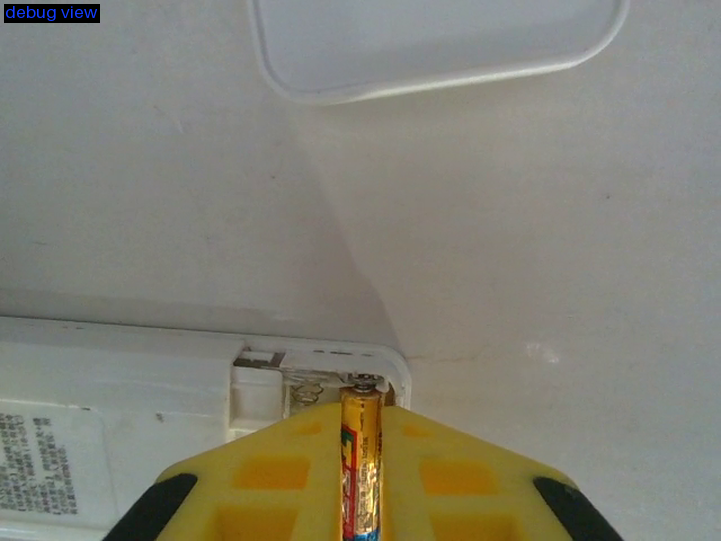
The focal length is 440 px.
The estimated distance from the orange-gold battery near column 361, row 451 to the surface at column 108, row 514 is 5.9 cm.
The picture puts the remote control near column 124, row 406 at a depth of 8.8 cm.
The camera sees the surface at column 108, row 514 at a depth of 9.7 cm.
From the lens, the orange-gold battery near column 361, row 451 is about 8.8 cm away.
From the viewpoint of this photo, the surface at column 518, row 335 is 9.2 cm away.
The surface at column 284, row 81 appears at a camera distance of 6.9 cm.
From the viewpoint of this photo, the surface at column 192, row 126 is 8.7 cm away.
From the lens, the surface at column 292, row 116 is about 8.4 cm away.
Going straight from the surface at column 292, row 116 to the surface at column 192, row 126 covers 2.0 cm.
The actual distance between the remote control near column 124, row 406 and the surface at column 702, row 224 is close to 11.7 cm.
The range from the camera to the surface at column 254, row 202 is 9.0 cm.
